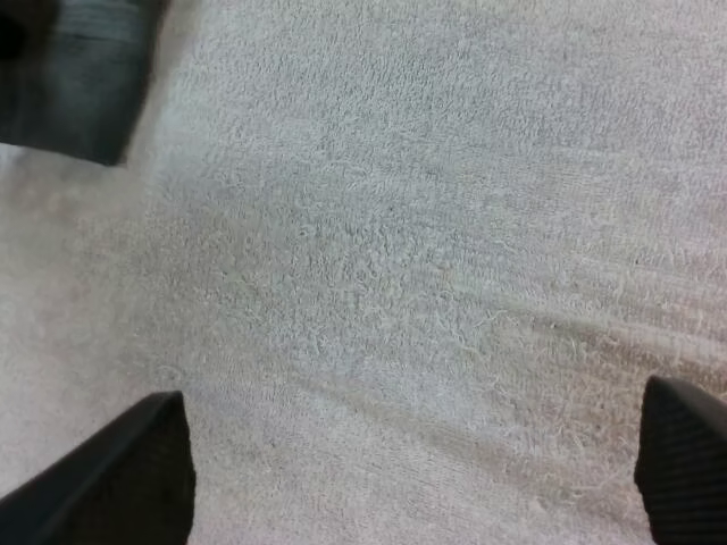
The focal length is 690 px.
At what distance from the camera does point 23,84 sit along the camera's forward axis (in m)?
0.47

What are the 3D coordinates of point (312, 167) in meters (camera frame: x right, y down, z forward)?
(-0.034, -0.068, 0.404)

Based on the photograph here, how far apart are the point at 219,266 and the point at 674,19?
278mm

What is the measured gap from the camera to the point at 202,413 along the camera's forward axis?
40.4 cm

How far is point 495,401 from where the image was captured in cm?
34.5

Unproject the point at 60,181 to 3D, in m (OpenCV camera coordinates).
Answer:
(-0.212, -0.070, 0.476)

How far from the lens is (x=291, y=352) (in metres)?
0.39

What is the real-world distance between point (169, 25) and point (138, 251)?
15.3 cm

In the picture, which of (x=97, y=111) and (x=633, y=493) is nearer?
(x=633, y=493)

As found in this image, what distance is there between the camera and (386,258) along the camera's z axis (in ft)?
1.24

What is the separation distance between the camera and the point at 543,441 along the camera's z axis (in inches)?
13.21

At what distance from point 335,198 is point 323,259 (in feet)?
0.12

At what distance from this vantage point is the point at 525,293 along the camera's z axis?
0.35 metres

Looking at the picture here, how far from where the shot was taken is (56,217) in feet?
1.55

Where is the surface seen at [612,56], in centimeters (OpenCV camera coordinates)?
(12.1, -11.4, 35.0)

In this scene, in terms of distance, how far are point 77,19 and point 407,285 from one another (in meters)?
0.29

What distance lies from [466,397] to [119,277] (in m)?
0.24

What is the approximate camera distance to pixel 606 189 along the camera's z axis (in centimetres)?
34.1

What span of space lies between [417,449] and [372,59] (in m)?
0.22
